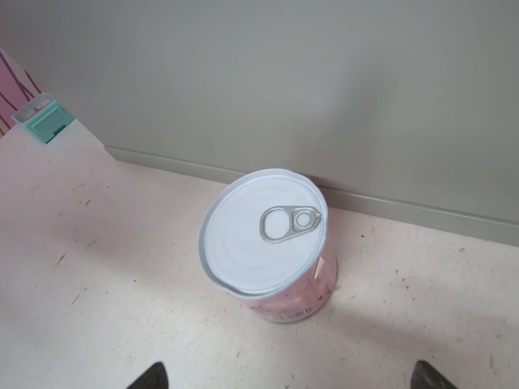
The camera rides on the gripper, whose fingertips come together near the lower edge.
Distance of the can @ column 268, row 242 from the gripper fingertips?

62mm

